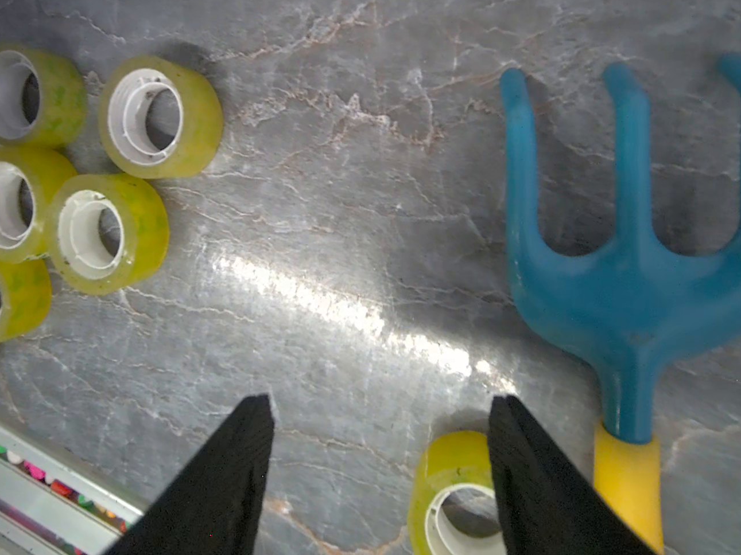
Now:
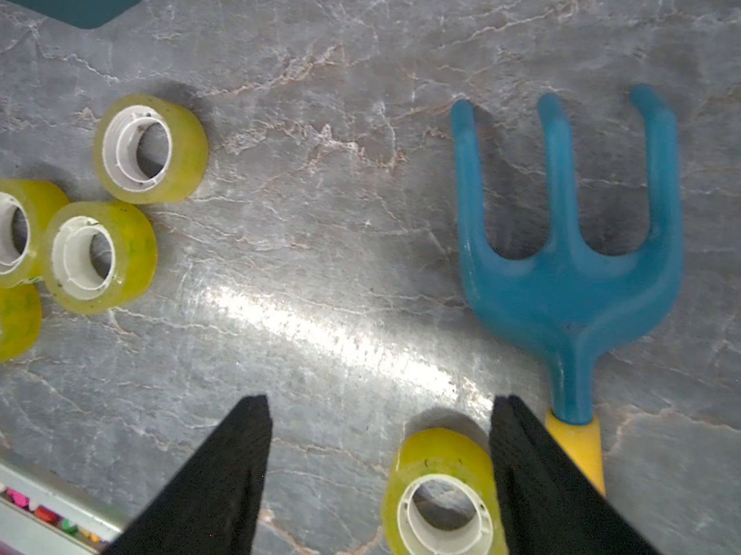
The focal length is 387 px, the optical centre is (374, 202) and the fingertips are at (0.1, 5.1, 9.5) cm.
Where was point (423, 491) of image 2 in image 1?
[453, 497]
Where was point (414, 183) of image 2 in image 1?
[452, 164]
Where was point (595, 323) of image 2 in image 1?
[664, 332]
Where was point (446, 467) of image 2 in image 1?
[480, 477]
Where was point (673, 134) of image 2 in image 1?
out of view
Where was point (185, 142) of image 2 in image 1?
[197, 111]
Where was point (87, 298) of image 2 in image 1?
[96, 277]
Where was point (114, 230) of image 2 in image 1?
[122, 206]
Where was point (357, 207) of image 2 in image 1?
[387, 189]
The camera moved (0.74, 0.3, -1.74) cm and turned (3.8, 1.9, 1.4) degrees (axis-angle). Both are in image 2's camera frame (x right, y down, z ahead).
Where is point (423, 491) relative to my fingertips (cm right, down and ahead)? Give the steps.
Match in image 1: (453, 497)
Lens distortion: small
With the camera's turn undone = (453, 497) rotated by (-3.8, -1.9, -1.4) degrees = (452, 536)
Parallax in y = 536 - 491 = 45 px
Pixels from centre = 536 - 202 = 334 px
Depth = (focal length × move down - pixels from centre × move ahead) / parallax = (387 × 0.3 - 334 × (-1.74)) / 45 = (116.1 - (-581.16)) / 45 = 697.26 / 45 = 15.5 cm
Right of the camera ≈ 2.0 cm
Down from the camera ≈ 10.8 cm
Offset = (right, down, depth) - fingertips = (2.0, 10.8, 15.5) - (0.1, 5.1, 9.5) = (1.9, 5.7, 6.0) cm
Between the fingers? no
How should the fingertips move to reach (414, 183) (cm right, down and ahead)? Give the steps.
Match in image 1: (452, 164)
Lens distortion: small
With the camera's turn undone = (452, 164) rotated by (-3.8, -1.9, -1.4) degrees = (438, 188)
Parallax in x = 438 - 414 = 24 px
Pixels from centre = 438 - 374 = 64 px
Depth = (focal length × move right - pixels from centre × move ahead) / parallax = (387 × 0.74 - 64 × (-1.74)) / 24 = (286.38 - (-111.36)) / 24 = 397.74 / 24 = 16.6 cm
Right of the camera = (x - centre x) × depth / focal length = (414 - 374) × 16.6 / 387 = 1.7 cm
Down from the camera = (y - centre y) × depth / focal length = (183 - 202) × 16.6 / 387 = -0.8 cm
Offset = (right, down, depth) - fingertips = (1.7, -0.8, 16.6) - (0.1, 5.1, 9.5) = (1.6, -5.9, 7.1) cm
Between the fingers? no
